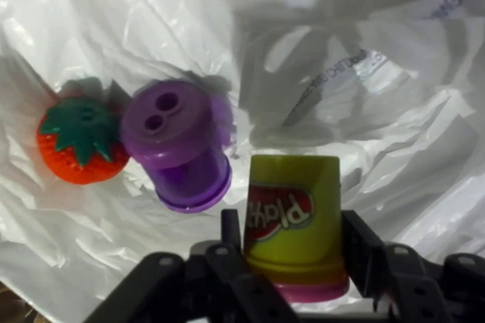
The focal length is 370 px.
How wide does the pink-lidded tub measure, in cm? Tell me briefly.
Somewhere near 3.7 cm.
I need the length of the pink-lidded tub. I need it in cm. Tell me briefly.
I make the pink-lidded tub about 5.5 cm.
What's the range from the camera to the pink-lidded tub, in cm? Tell me briefly.
Maybe 13.6 cm.
